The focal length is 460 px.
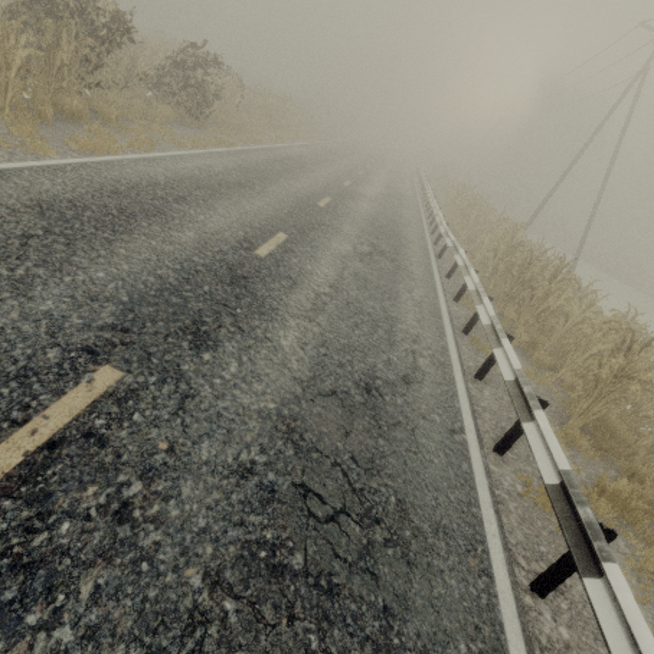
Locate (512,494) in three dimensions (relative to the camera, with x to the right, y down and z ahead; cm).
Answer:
(206, 189, 540)

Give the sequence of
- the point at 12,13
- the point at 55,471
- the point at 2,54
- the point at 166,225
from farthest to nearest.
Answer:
the point at 12,13, the point at 2,54, the point at 166,225, the point at 55,471

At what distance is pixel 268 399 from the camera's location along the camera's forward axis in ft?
14.1

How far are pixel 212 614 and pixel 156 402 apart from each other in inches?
64.3

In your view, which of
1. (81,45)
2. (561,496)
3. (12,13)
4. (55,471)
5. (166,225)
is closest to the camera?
(55,471)

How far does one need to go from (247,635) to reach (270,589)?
12.5 inches

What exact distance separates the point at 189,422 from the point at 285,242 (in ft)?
18.2

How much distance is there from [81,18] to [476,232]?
1656cm

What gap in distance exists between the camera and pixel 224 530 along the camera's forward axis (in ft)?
9.54

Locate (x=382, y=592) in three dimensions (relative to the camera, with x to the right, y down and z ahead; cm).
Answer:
(36, 181, 317)

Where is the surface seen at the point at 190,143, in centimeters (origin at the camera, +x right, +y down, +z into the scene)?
(-397, -531, 1304)

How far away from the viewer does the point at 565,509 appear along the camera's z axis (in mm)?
4077

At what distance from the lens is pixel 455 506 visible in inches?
175

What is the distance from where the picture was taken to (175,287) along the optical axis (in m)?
5.22

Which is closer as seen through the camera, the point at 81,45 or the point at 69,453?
the point at 69,453

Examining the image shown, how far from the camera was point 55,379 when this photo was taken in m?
3.23

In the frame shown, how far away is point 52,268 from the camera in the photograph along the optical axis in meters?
4.41

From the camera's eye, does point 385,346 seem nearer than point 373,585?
No

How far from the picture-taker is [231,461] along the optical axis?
3425mm

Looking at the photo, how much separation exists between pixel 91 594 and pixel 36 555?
350mm

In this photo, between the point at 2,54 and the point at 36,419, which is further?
the point at 2,54

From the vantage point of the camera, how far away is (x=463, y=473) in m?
5.01

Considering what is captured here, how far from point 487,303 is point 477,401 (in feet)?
7.11
